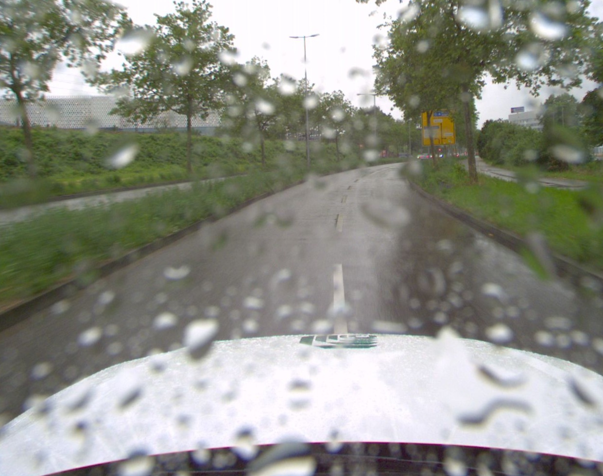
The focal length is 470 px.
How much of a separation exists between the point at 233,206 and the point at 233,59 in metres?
24.2

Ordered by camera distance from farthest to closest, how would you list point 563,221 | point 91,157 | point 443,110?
point 91,157 → point 443,110 → point 563,221

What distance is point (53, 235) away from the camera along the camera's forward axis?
6138 mm

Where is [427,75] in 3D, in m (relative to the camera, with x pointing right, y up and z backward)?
(5.76, 7.32, -20.25)

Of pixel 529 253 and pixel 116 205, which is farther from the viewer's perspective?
pixel 116 205

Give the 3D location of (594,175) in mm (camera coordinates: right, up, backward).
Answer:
(14048, 2919, -21464)

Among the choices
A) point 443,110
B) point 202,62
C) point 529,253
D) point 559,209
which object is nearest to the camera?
point 529,253

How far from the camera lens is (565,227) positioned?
7.39m

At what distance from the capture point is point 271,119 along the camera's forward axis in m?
48.7

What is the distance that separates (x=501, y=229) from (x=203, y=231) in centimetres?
582

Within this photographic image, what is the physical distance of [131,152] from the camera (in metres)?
56.3

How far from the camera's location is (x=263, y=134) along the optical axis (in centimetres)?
5078

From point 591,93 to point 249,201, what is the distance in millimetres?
24728

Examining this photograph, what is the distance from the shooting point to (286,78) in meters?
48.7

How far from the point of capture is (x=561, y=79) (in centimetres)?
1417

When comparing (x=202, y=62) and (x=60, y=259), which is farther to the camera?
(x=202, y=62)

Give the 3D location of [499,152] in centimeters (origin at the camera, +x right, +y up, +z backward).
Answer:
(1943, 826, -4411)

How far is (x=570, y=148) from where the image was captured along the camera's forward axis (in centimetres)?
2656

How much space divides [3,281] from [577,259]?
6.49 metres

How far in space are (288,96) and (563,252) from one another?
1666 inches

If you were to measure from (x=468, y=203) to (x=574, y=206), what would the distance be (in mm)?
2771

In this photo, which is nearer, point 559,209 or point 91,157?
point 559,209

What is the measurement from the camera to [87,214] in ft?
24.9
